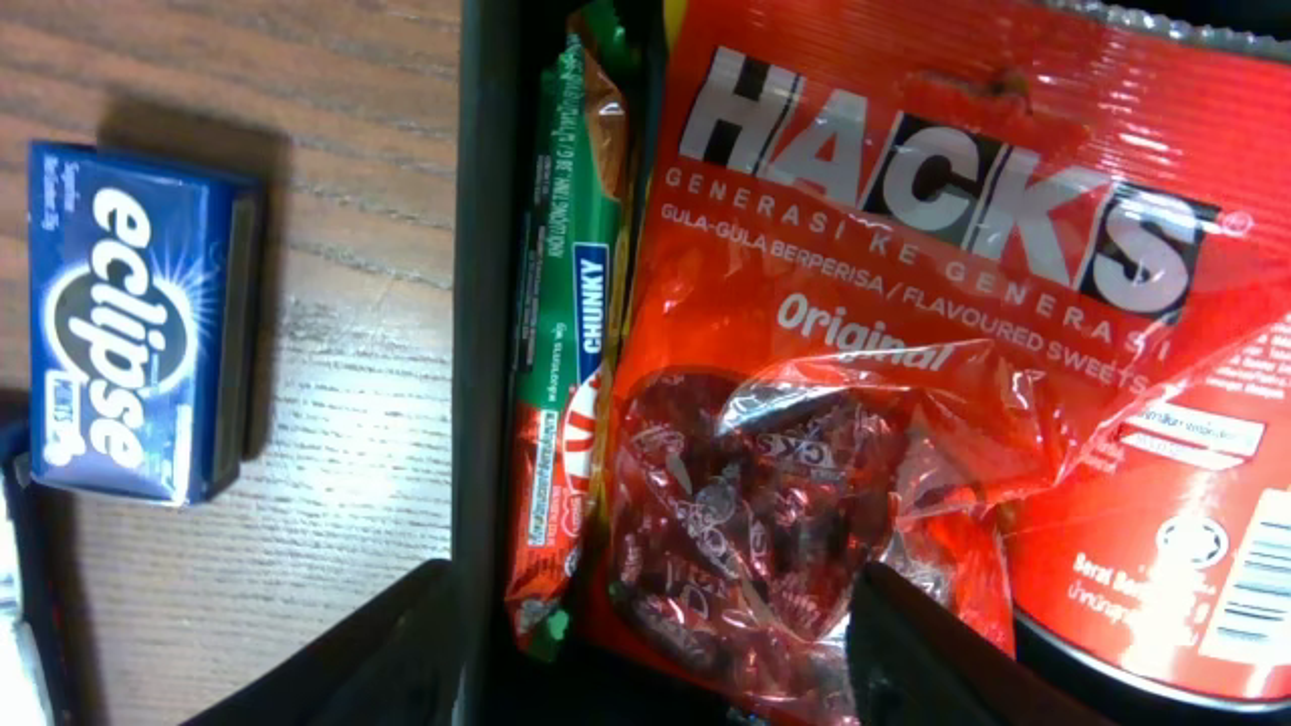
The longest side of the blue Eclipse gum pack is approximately 7.6 cm.
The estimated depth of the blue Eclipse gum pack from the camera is 13.5 cm.
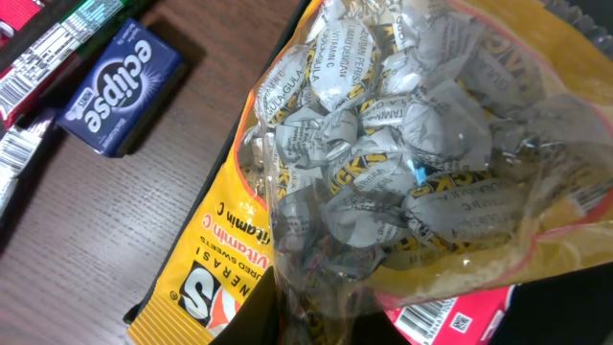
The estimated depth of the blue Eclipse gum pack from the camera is 18.1 cm.
